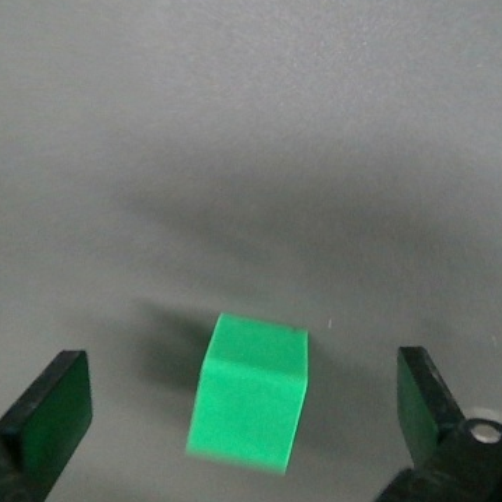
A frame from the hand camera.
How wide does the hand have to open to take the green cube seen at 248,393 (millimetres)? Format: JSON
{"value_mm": 33}
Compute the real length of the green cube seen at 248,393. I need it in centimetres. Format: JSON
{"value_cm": 4.7}
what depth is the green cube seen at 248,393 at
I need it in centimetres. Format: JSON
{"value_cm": 16.9}
